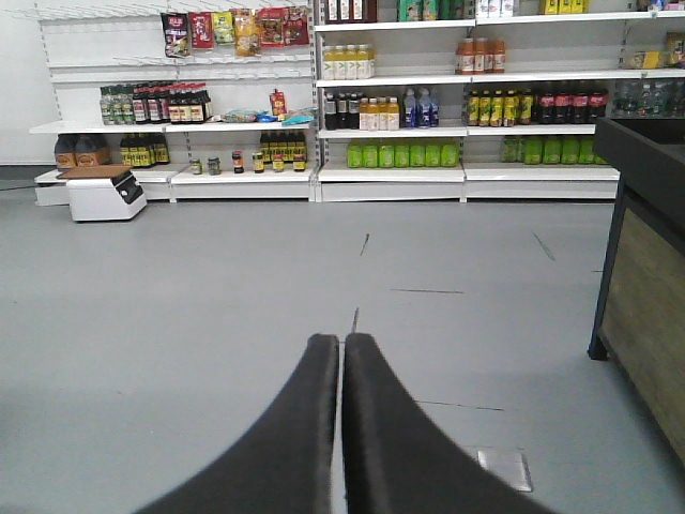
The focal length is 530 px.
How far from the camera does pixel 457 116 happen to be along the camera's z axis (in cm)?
343.1

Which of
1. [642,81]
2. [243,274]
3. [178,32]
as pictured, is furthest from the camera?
[178,32]

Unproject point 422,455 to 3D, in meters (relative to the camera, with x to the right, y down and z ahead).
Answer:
(0.011, 0.029, 0.072)

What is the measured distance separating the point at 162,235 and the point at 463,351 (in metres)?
1.813

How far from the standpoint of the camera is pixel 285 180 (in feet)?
10.785

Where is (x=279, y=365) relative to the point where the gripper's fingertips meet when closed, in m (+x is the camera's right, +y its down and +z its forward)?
(-0.195, 0.372, 1.609)

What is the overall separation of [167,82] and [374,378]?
3.749 meters

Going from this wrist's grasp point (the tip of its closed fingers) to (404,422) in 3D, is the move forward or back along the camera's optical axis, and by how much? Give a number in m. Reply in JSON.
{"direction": "back", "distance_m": 0.039}

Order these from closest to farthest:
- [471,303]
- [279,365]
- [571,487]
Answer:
[571,487] → [279,365] → [471,303]

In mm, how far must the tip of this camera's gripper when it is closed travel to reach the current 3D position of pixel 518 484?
1334

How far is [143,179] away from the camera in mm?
3404

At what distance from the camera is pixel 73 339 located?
6.317 ft

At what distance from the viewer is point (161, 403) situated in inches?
62.22

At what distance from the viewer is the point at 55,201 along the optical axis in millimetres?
3479

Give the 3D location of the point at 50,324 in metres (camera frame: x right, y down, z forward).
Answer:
(-1.092, 0.313, 2.029)

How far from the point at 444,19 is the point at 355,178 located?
1049 mm

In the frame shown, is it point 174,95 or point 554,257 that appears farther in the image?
point 174,95

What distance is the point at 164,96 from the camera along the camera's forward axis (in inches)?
131.97

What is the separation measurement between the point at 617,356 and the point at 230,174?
2.586m

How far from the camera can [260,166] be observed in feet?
11.151

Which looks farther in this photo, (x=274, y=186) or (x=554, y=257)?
(x=274, y=186)

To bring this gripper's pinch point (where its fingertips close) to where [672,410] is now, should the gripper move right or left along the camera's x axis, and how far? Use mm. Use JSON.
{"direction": "right", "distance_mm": 746}

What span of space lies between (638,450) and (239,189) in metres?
2.587

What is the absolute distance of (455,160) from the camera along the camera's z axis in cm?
332.9

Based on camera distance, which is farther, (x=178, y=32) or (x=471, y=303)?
(x=178, y=32)

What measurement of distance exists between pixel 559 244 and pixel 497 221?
0.401 m

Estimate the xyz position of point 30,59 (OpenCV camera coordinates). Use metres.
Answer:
(-2.089, -1.240, 3.619)
